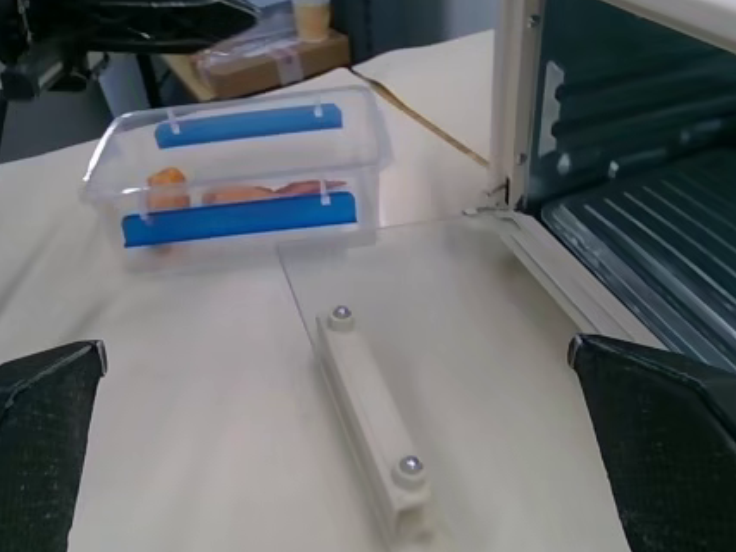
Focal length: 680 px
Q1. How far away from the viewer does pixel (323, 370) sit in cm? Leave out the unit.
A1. 37.2

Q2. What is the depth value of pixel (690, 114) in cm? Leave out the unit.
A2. 42.7

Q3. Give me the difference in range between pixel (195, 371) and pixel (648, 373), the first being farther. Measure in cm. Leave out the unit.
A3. 29.5

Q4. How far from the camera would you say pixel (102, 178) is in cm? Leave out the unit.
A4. 44.0

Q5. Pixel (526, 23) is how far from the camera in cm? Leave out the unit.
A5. 36.1

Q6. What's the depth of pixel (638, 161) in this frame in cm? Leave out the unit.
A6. 43.3

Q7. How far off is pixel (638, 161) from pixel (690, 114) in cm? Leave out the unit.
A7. 3.9

